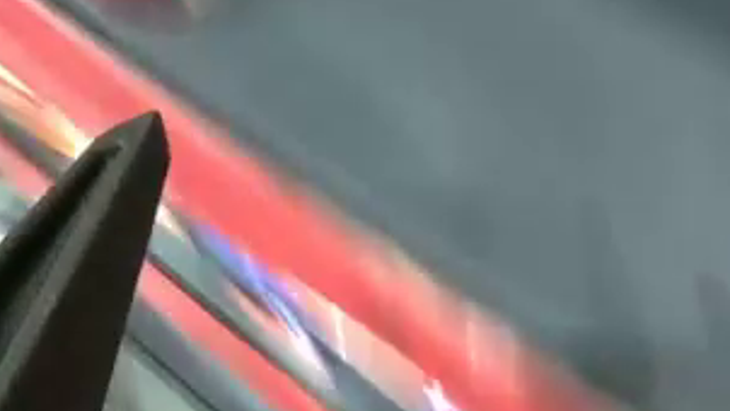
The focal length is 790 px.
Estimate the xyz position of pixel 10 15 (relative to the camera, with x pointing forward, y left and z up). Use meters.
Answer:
(0.341, 0.149, 0.081)

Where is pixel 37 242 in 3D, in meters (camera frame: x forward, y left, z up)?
(0.095, 0.038, -0.004)

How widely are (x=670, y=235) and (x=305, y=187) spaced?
13.2 cm

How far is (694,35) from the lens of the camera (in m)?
0.316

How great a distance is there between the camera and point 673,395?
0.252m

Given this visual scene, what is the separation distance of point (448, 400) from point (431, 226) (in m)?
0.060

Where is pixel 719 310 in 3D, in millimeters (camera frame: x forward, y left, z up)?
(263, -120, -36)

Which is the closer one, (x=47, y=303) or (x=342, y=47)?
(x=47, y=303)

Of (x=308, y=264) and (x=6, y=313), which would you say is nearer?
(x=6, y=313)

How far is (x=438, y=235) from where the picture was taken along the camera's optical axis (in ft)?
0.917

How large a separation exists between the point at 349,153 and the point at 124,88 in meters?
0.097

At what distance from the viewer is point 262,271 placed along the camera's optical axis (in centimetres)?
28.5

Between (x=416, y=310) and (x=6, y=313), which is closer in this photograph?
(x=6, y=313)

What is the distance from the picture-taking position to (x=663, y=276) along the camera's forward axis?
0.884ft

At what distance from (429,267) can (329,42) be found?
0.341 ft

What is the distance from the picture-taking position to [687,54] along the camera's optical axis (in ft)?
1.024

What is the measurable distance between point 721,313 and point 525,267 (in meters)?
0.068

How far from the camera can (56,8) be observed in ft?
1.103

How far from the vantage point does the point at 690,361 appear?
25.6 cm

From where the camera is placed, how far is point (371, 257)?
27.9 cm

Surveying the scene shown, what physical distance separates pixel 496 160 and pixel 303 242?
7.7cm
